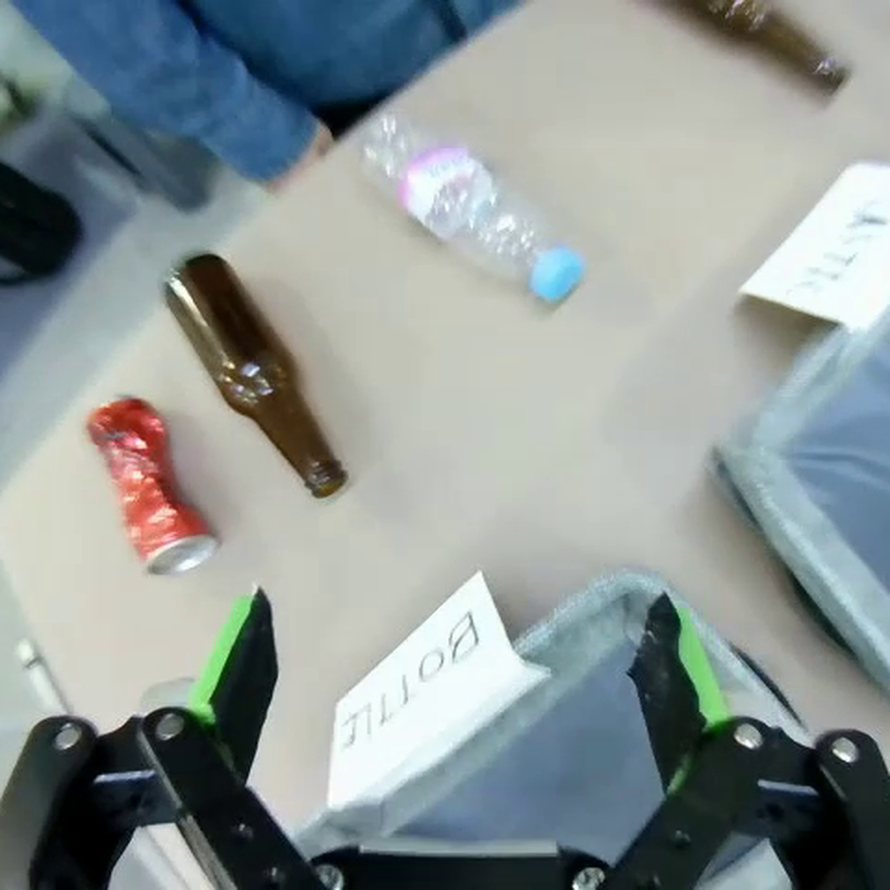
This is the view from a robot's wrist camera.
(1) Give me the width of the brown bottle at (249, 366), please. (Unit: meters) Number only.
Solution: 0.049
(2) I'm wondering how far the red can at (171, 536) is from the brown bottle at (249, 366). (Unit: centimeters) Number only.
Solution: 12.4
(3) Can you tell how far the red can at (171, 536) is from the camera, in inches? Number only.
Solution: 16.7
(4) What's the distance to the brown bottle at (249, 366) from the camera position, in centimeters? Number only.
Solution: 41.3
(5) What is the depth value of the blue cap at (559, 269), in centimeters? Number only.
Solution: 37.5
